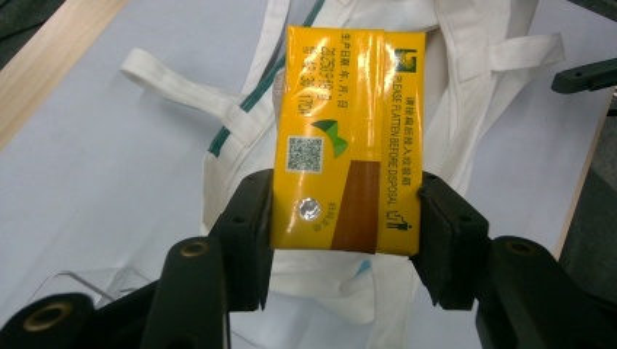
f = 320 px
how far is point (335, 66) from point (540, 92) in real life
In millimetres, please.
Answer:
roughly 347 millimetres
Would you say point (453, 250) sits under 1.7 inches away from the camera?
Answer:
No.
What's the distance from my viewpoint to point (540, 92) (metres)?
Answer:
0.337 metres, roughly.
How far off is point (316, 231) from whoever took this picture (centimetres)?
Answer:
Somewhere near 8.9 centimetres.
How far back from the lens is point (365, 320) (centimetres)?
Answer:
Roughly 25.2 centimetres from the viewpoint.
